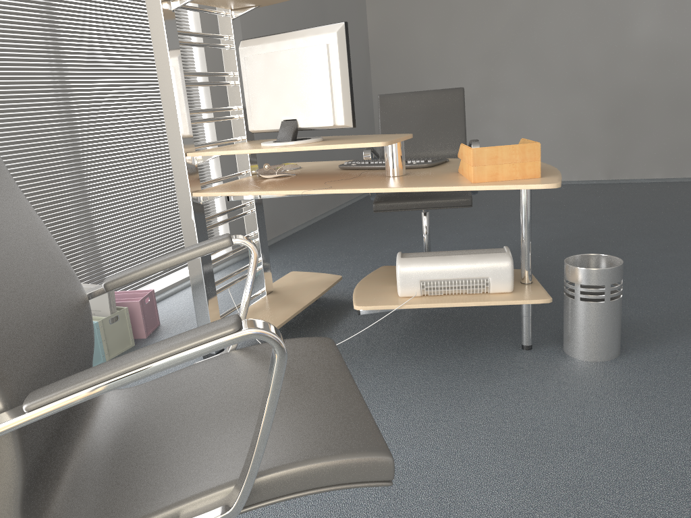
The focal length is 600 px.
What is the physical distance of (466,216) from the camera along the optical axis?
5.02 meters

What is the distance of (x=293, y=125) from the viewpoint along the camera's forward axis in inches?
91.2

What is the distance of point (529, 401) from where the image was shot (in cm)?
203

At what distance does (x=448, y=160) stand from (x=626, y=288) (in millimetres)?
1179

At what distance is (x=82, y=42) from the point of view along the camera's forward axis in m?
3.04

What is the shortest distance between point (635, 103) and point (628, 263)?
3009 mm

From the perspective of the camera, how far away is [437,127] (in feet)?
10.9

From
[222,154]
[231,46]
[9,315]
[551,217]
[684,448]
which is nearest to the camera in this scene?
[9,315]

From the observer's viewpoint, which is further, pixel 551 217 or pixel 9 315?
pixel 551 217

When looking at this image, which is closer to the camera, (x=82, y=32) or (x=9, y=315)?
(x=9, y=315)

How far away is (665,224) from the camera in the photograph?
4.20 meters

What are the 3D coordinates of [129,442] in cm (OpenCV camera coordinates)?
(-37, 32, 104)

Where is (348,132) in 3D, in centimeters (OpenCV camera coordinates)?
(3, -128, 608)

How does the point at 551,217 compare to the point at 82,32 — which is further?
the point at 551,217

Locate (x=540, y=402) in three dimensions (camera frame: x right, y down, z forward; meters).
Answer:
(0.66, 0.48, 2.02)

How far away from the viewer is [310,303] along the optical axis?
282 centimetres

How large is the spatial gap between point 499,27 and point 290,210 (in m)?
2.96

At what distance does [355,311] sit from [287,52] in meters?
1.32

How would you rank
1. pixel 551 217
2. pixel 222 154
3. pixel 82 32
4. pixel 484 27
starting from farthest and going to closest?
1. pixel 484 27
2. pixel 551 217
3. pixel 82 32
4. pixel 222 154

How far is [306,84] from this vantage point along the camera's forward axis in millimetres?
2256

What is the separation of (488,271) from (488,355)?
1.28 feet

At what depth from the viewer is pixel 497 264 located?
7.26ft

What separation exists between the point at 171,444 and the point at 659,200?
197 inches
